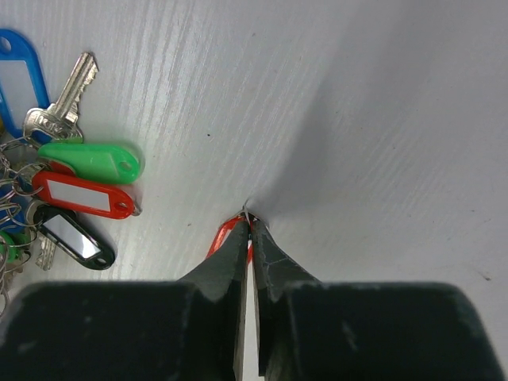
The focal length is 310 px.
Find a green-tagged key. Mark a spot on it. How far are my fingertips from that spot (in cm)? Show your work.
Where the fingertips would meet: at (250, 226), depth ≈ 14.9 cm
Green-tagged key: at (101, 163), depth ≈ 14.4 cm
Ahead = object depth - fingertip depth = 14.4 - 14.9 = -0.5 cm
Right of the fingertips ≈ -6.9 cm
Down from the fingertips ≈ -3.0 cm
Distance = √(ahead² + right² + down²) = √((-0.5)² + (-6.9)² + (-3.0)²) = 7.5 cm
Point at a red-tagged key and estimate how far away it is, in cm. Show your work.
Position in the image: (67, 192)
Opposite edges: (32, 183), (133, 207)
Size in pixels = √((133 - 32)² + (207 - 183)²) = 104 px
Actual size ≈ 4.8 cm
Depth = focal length × actual size / size in pixels = 310 × 4.8 / 104 = 14.3 cm
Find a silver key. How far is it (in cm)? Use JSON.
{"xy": [57, 121], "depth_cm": 13.9}
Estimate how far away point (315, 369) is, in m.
0.03
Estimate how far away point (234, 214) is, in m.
0.16
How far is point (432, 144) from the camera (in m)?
0.13
